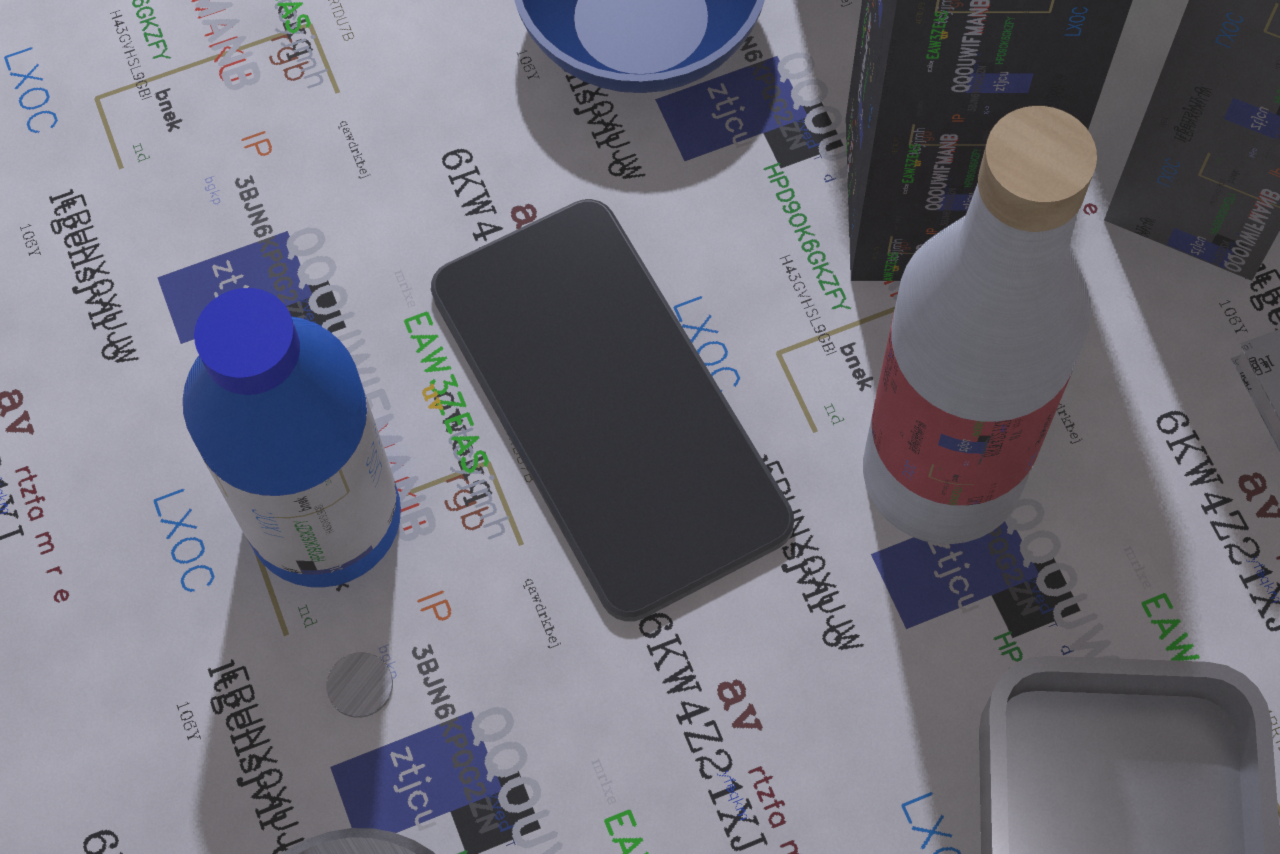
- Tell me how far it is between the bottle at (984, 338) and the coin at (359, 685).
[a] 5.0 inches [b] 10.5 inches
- [b]
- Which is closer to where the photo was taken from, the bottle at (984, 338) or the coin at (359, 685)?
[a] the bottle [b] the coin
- [a]
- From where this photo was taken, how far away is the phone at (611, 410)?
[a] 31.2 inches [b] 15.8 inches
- [a]
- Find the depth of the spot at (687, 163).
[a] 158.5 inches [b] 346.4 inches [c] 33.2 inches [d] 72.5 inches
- [c]
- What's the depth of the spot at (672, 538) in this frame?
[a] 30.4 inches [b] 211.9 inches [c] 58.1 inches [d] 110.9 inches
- [a]
